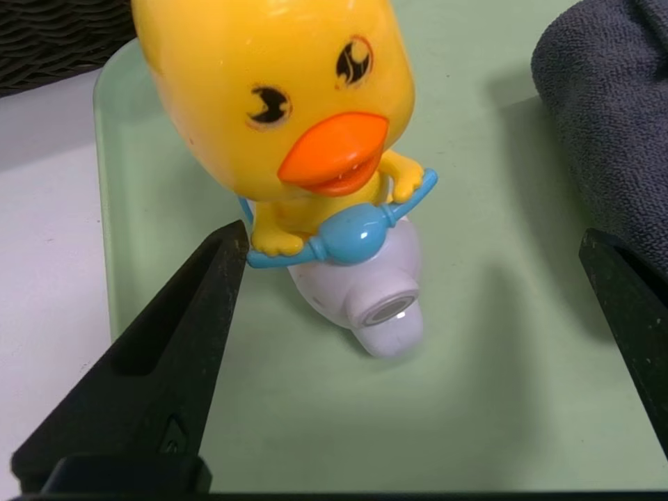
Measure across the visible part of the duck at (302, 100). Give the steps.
Physical size ≈ 4.5 cm
Endpoints: (180, 136), (410, 70)
Apparent size = sqrt((410 - 180)^2 + (136 - 70)^2) = 239 px
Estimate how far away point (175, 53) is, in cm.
7.4
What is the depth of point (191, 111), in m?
0.078
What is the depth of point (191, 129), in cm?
8.0
